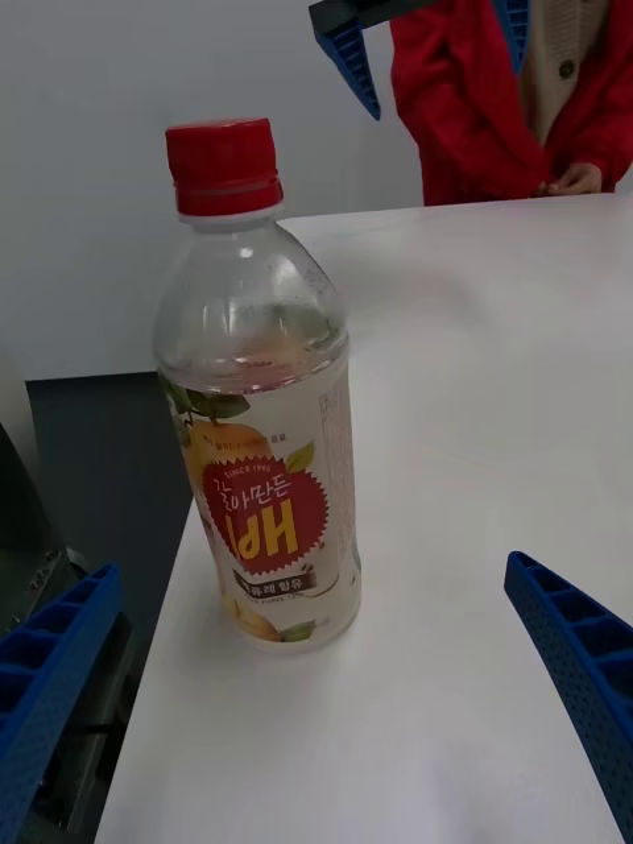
the plastic bottle seen at column 259, row 397 est. width: 6.1 centimeters
